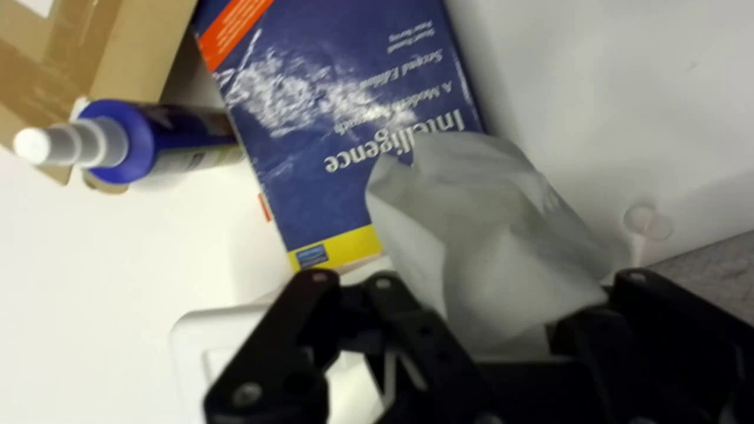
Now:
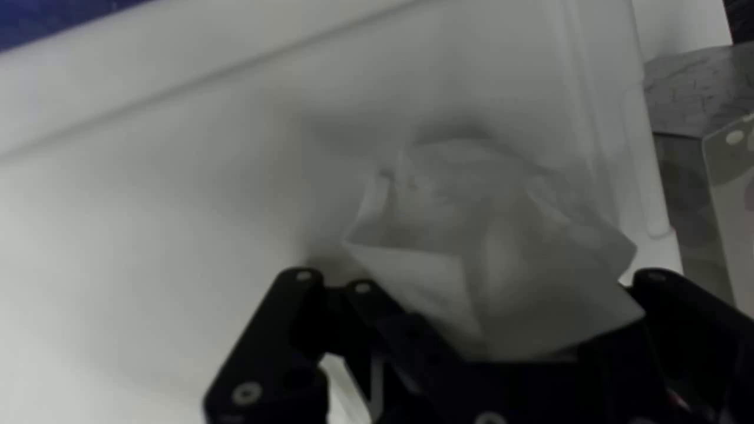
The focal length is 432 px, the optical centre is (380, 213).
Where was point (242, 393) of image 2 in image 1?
on the gripper
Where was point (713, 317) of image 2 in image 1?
on the gripper
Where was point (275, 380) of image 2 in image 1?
on the gripper
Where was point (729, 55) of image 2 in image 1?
out of view
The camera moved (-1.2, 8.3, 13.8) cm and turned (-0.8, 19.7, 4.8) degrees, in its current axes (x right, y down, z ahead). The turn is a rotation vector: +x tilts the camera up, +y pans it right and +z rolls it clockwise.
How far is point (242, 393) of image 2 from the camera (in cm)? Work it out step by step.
Same point in image 1: it moves with the camera, so can't triangulate
Estimated depth ≈ 8.3 cm
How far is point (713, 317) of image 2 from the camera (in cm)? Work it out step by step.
Same point in image 1: it moves with the camera, so can't triangulate
Estimated depth ≈ 10.4 cm
